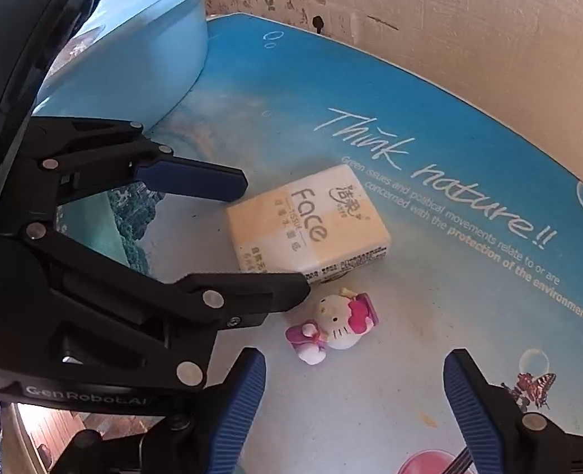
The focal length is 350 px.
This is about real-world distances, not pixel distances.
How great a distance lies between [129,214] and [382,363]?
18.1 cm

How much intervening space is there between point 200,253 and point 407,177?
0.401ft

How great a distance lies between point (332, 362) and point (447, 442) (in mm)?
62

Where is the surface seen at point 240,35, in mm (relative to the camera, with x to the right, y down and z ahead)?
(-63, -215, 321)

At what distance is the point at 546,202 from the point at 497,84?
0.496 m

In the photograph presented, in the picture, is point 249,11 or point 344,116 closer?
point 344,116

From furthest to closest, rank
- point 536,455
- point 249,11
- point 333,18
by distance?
point 249,11
point 333,18
point 536,455

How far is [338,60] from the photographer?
0.257 metres

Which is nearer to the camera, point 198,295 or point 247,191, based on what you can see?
point 198,295

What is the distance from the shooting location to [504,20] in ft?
1.321

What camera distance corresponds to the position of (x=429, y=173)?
0.592 feet

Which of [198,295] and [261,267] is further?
[261,267]

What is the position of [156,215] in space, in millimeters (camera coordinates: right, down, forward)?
(-87, -15, 206)

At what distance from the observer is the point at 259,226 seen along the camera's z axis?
6.18 inches

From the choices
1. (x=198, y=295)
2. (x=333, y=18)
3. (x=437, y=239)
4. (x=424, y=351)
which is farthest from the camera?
(x=333, y=18)

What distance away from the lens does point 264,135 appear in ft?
0.726

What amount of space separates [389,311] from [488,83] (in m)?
0.595

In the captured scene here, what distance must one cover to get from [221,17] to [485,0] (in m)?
0.423

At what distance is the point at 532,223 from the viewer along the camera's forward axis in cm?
15.2

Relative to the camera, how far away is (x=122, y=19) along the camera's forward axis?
0.301m

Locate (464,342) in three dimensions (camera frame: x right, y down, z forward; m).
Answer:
(0.075, 0.046, 0.132)

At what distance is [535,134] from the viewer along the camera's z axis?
1.647ft

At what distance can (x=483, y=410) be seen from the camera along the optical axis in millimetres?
64
